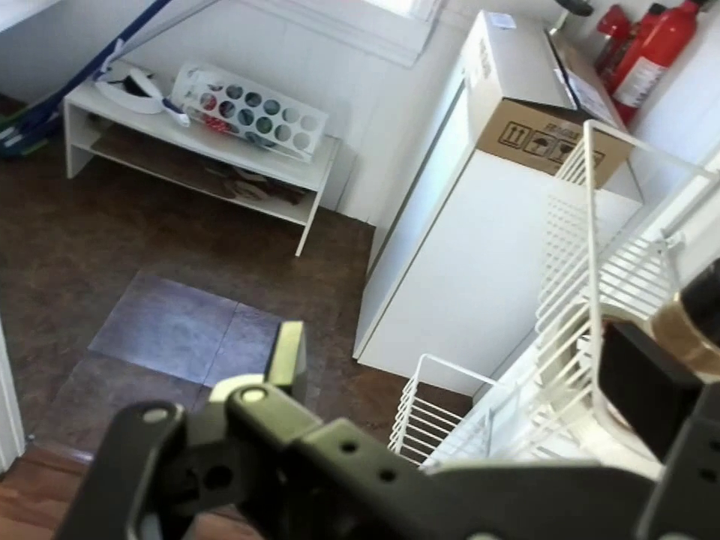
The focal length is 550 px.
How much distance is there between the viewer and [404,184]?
1621 mm

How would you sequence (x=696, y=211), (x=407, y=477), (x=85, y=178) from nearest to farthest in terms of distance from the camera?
(x=407, y=477), (x=696, y=211), (x=85, y=178)

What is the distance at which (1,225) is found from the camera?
1.50 metres

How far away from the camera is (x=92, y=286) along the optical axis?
146.0 cm

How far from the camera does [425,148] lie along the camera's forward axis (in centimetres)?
146.8

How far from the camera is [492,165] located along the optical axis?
1064mm

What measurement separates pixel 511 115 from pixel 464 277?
410 mm

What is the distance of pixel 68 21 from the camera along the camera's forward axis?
1628 mm

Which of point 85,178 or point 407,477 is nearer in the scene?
point 407,477

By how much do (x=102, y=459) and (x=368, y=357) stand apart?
57.26 inches

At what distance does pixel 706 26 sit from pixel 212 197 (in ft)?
4.59

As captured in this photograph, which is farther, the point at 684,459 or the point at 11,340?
the point at 11,340

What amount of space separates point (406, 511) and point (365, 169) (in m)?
1.78

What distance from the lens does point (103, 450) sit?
0.10m

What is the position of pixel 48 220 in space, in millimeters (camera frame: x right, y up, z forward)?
(-889, 143, 1561)

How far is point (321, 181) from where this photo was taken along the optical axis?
1608 mm

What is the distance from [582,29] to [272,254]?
105.3 centimetres

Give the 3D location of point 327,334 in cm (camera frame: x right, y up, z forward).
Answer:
(-9.5, -19.0, 160.6)

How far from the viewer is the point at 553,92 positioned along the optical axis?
995 mm

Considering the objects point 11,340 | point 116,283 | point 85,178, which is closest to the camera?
point 11,340

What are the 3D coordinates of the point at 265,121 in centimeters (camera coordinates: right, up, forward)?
(-27.0, 42.4, 156.7)

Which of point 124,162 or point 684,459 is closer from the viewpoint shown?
point 684,459

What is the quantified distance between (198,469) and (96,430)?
4.214 ft
